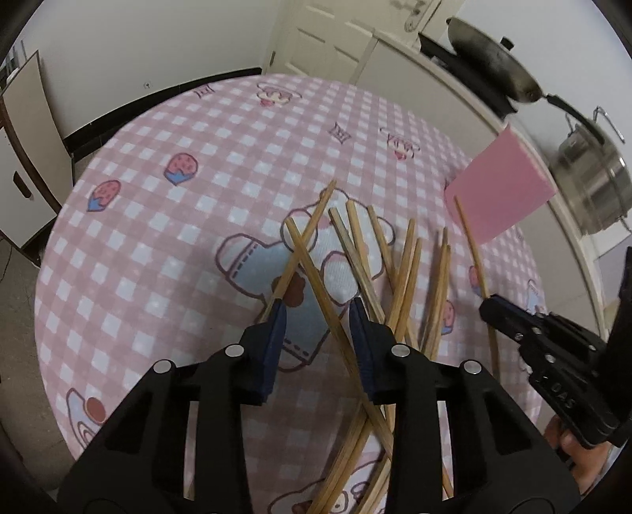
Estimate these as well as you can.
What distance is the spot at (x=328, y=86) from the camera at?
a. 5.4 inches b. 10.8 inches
b.
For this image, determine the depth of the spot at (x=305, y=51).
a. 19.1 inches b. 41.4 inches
b.
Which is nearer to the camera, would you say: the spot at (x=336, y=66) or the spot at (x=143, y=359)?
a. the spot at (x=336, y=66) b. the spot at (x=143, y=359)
b.
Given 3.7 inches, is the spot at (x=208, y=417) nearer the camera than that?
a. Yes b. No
a.
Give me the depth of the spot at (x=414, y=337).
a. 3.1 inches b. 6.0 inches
b.
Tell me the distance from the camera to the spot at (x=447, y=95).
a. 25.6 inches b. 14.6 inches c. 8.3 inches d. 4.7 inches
b.
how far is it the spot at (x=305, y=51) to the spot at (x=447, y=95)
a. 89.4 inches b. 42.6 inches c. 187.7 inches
b.
